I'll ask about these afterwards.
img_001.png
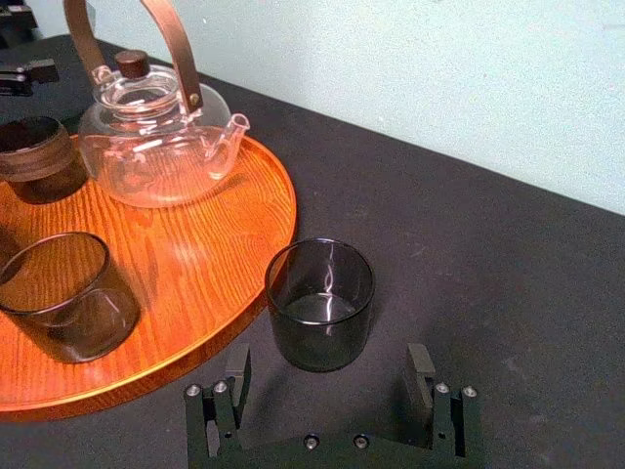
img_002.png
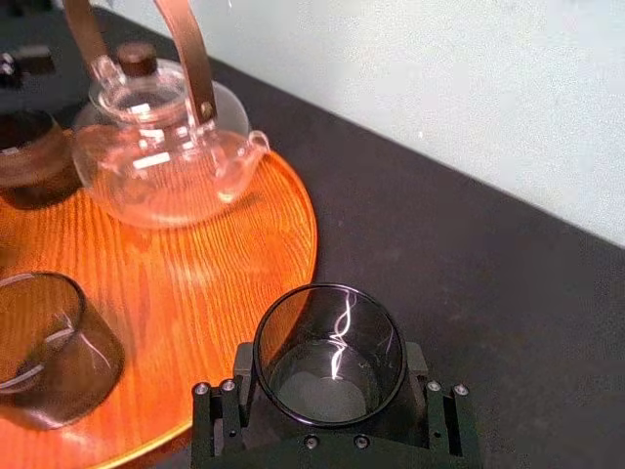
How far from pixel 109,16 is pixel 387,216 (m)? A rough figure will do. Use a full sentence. A string stretched from pixel 387,216 to pixel 109,16 would measure 0.67 m.
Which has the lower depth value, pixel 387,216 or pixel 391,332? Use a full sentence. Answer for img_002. Out of pixel 387,216 and pixel 391,332, closest to the camera is pixel 391,332.
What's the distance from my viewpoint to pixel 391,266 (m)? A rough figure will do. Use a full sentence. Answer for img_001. Relative to the camera, pixel 391,266 sits at a depth of 0.31 m.
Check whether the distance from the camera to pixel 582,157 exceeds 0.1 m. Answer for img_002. Yes.
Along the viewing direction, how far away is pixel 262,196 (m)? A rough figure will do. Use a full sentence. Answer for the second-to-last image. The picture puts pixel 262,196 at a depth of 0.37 m.
